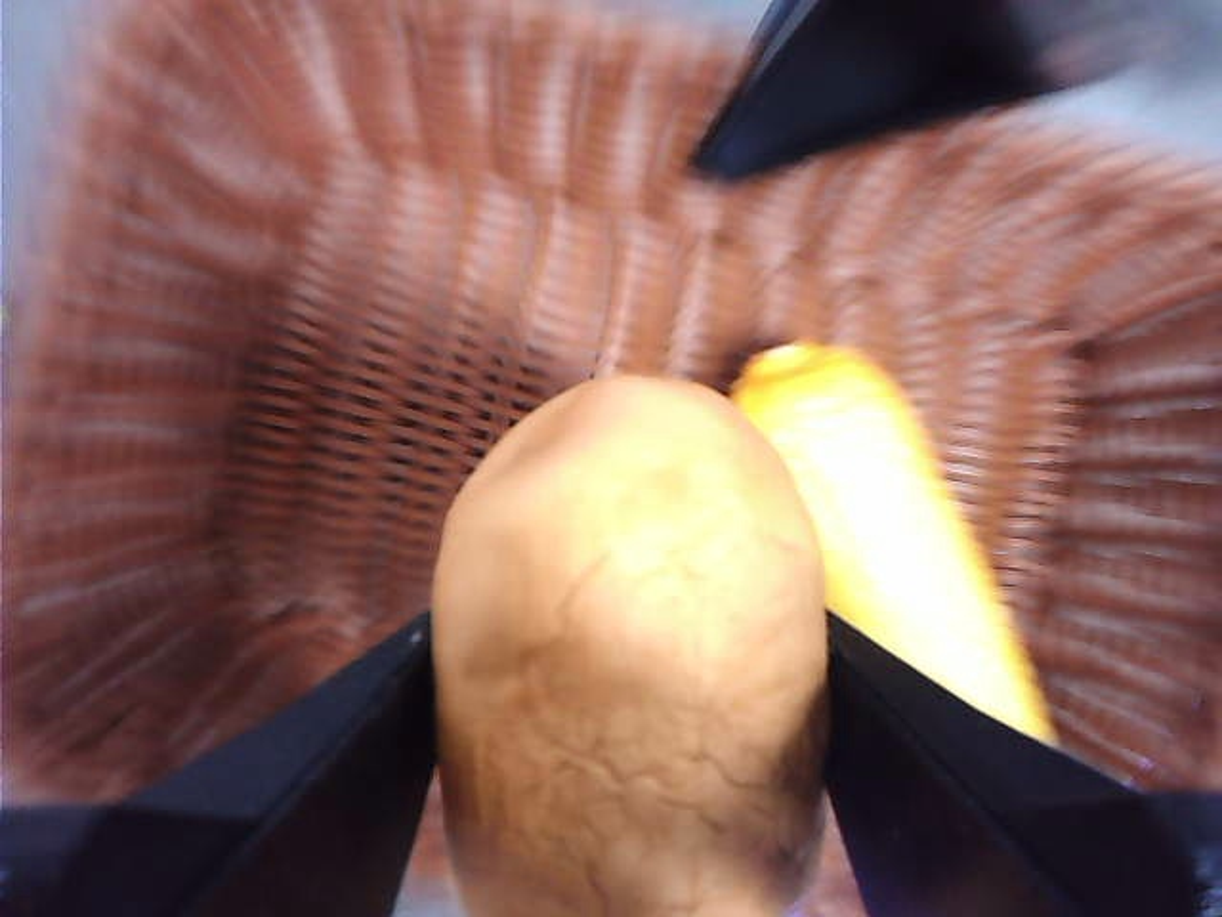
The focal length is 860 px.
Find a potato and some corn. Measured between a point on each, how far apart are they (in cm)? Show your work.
Potato: pixel (631, 669), depth ≈ 9.1 cm
Corn: pixel (890, 535), depth ≈ 23.5 cm
Offset in the image plane ≈ 7.1 cm
Depth offset = 23.5 − 9.1 = 14.4 cm
Straight-line distance = √(offset in the image plane² + depth offset²) = √(7.1² + 14.4²) = 16.1 cm
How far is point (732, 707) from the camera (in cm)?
9.3
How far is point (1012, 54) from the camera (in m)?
0.177
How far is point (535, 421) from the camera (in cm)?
11.4
